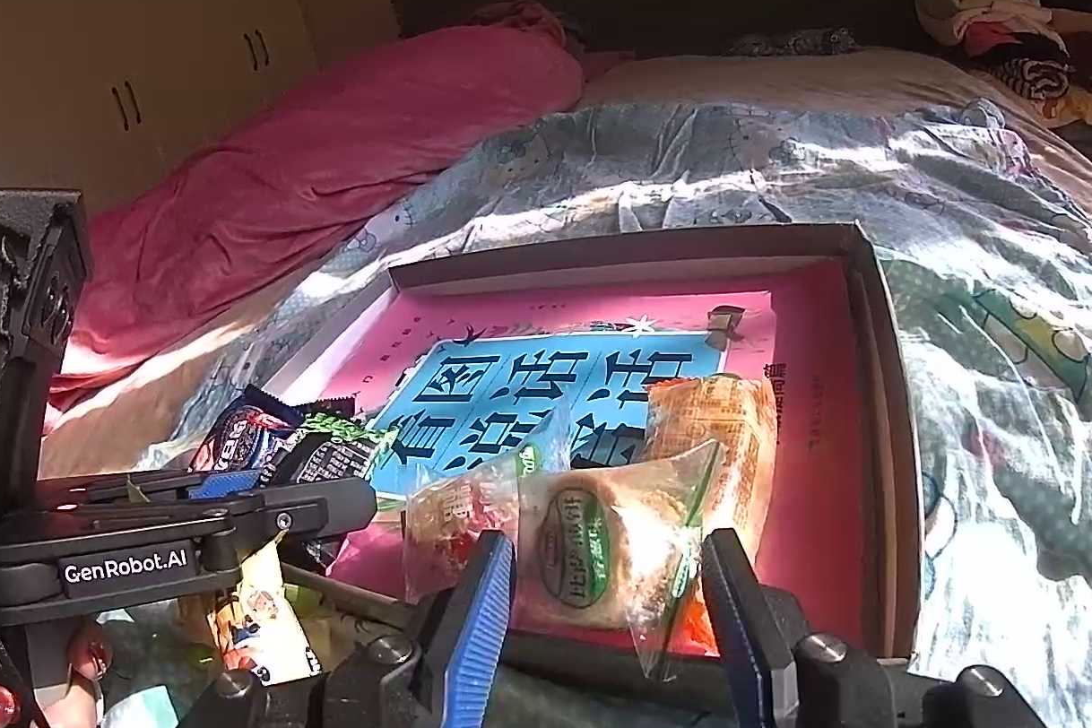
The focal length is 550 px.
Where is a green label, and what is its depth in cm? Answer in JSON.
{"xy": [576, 544], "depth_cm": 11.2}
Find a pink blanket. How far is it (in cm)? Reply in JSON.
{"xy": [372, 127], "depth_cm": 67.3}
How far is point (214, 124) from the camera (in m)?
1.798
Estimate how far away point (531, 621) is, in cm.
12.0
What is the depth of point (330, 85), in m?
0.673
